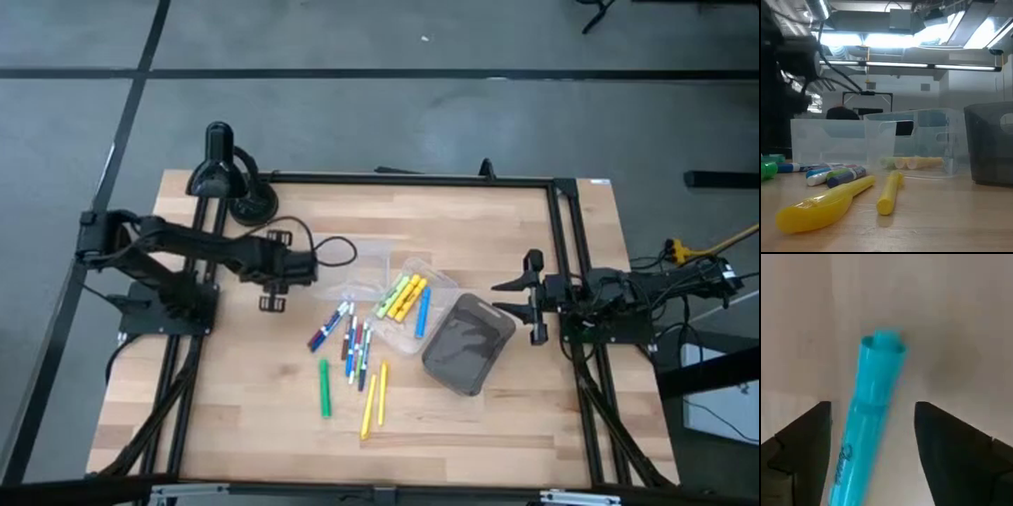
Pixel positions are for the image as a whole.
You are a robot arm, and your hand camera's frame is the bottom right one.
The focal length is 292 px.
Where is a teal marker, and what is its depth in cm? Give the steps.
Location: (868, 421)
Endpoints: (846, 424), (884, 432)
Span in pixels = √((884 − 846)² + (432 − 424)²) = 39 px
Physical span ≈ 1.7 cm
Depth = focal length × physical span ÷ span in pixels = 292 × 1.7 ÷ 39 = 12.7 cm
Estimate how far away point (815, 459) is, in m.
0.067
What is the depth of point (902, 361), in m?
0.113
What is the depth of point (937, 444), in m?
0.086
